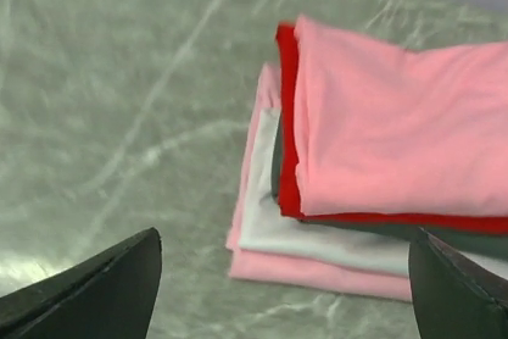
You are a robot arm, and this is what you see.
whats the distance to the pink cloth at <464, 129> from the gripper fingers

about 28.5 cm

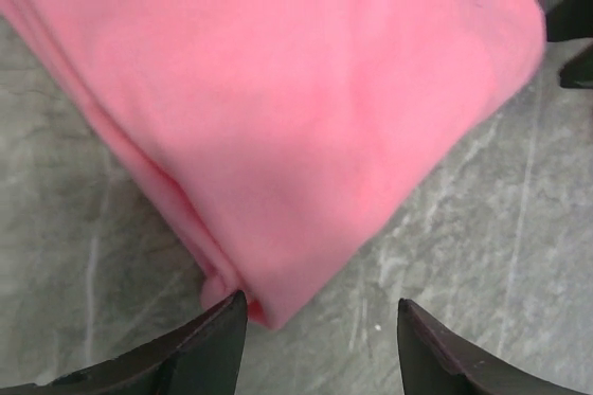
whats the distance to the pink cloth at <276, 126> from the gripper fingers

about 7.0 cm

